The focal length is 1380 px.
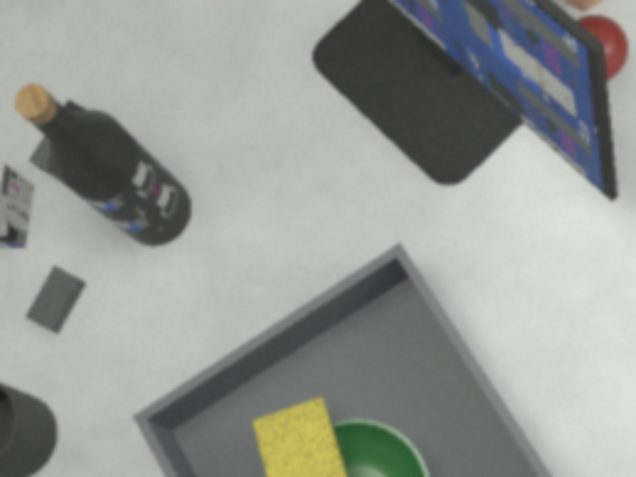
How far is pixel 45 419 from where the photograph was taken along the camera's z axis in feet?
4.495

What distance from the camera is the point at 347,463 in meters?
1.306

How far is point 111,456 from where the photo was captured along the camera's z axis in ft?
4.502

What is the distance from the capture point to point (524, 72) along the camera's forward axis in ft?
3.624

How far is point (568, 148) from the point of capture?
3.882 feet

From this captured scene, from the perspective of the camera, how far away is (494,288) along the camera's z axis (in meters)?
1.328

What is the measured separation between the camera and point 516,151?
1.363 meters

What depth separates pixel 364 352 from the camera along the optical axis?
133.8cm
